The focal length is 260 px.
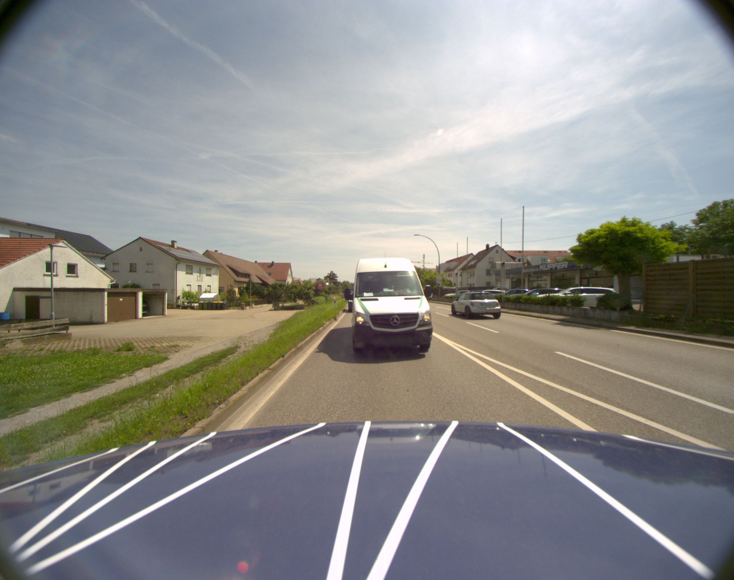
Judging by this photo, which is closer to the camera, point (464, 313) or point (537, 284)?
point (464, 313)

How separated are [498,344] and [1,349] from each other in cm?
1740

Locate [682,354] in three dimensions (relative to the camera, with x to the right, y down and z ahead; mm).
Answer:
(7362, 1450, 6035)

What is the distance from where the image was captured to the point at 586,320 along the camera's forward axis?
462 inches

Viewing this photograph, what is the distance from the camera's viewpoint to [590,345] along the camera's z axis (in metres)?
7.23

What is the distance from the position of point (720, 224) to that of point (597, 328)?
4196 cm

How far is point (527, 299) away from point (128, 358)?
19.8m

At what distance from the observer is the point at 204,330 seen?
1457cm

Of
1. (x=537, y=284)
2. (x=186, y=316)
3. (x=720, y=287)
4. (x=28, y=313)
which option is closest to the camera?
(x=720, y=287)

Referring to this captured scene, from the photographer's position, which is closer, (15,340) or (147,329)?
(15,340)

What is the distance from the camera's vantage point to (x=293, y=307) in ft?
106

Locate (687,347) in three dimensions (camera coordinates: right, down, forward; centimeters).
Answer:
(830, 142, 669)

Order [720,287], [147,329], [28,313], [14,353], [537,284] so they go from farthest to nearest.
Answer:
[537,284] → [28,313] → [147,329] → [14,353] → [720,287]

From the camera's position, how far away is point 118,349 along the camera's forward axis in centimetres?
980

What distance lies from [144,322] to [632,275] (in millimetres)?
29461

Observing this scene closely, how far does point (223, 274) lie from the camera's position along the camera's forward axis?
1967 inches

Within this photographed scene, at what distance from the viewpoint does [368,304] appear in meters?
6.31

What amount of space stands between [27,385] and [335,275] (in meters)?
72.2

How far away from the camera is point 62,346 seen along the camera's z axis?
10.6 m

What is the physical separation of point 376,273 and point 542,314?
1255 centimetres

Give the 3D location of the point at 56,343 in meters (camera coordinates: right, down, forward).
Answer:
(-13.45, 2.16, 11.11)

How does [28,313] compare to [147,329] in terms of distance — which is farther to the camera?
[28,313]

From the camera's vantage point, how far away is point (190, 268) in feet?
121
